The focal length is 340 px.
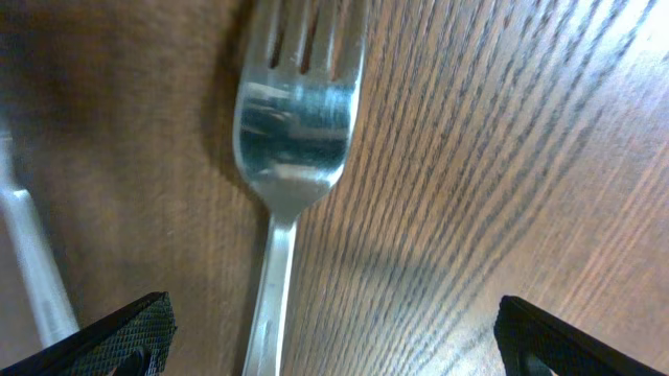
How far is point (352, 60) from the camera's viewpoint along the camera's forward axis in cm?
8.4

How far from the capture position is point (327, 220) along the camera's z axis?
105mm

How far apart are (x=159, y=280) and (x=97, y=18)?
0.081 metres

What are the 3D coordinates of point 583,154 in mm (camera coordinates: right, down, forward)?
(71, -9, 95)

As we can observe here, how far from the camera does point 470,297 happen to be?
117mm

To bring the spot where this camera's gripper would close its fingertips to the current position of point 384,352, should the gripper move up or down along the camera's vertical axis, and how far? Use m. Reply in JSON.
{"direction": "down", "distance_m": 0.029}

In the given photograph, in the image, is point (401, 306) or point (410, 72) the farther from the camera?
point (401, 306)

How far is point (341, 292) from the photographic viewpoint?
0.384 feet

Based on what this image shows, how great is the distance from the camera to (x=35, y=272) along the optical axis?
0.379 ft

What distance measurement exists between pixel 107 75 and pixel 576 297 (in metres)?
0.162

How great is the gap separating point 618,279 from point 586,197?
3.7cm

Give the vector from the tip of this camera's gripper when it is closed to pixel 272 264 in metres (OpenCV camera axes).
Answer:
(-0.019, -0.009, 0.017)

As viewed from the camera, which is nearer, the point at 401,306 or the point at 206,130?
the point at 206,130

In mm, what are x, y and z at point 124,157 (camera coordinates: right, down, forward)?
(-60, -9, 98)

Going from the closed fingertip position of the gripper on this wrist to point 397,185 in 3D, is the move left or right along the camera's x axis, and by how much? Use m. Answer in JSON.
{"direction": "right", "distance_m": 0.020}

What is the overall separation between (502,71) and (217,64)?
0.073 m

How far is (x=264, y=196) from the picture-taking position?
0.305 feet

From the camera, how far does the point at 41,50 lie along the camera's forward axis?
86 millimetres

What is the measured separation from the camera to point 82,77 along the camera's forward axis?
8.9 centimetres

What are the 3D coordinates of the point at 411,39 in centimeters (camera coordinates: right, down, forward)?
(2.0, -3.7, 8.4)

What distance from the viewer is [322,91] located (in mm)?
84

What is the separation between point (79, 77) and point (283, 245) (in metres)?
0.073

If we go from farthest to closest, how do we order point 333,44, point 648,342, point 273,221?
point 648,342 > point 273,221 > point 333,44

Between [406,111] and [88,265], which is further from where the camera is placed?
[88,265]

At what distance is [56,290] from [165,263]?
4.3 cm

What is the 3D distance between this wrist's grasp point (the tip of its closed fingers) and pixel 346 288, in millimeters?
22

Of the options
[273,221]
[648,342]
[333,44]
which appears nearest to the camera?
[333,44]
